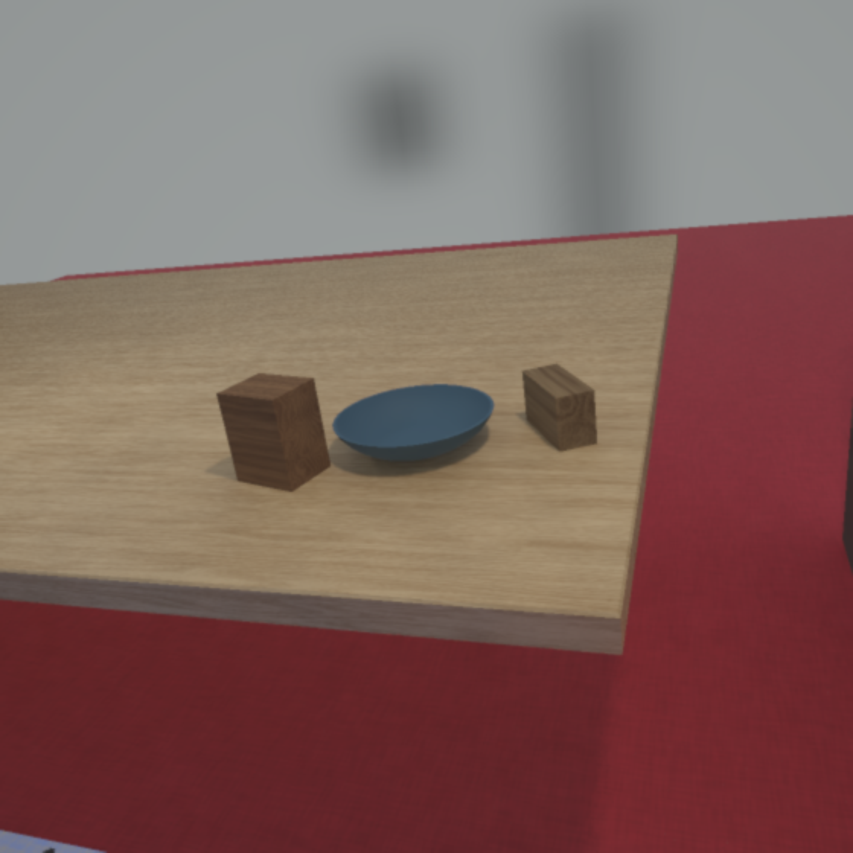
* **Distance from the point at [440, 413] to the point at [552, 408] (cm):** 13.4
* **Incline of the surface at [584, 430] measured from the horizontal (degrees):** 90
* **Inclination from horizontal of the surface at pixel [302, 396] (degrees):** 90
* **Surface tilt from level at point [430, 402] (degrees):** 44
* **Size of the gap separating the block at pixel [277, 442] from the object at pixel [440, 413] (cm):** 0.8
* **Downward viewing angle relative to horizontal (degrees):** 22
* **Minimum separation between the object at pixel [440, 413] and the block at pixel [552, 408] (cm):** 3.2
